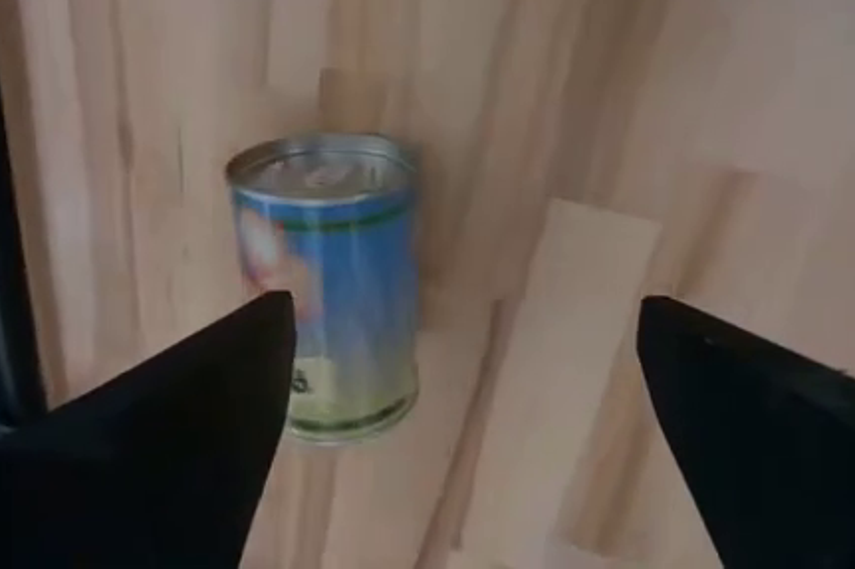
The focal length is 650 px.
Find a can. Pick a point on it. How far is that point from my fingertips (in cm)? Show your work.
Where the fingertips would meet: at (482, 330), depth ≈ 11.0 cm
Can: at (324, 185), depth ≈ 19.8 cm
Ahead = object depth - fingertip depth = 19.8 - 11.0 = 8.8 cm
Right of the fingertips ≈ -4.0 cm
Down from the fingertips ≈ -2.9 cm
Total distance = √(ahead² + right² + down²) = √(8.8² + (-4.0)² + (-2.9)²) = 10.1 cm
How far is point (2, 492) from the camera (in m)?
0.041
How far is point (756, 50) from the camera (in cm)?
20.1
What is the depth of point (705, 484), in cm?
8.8
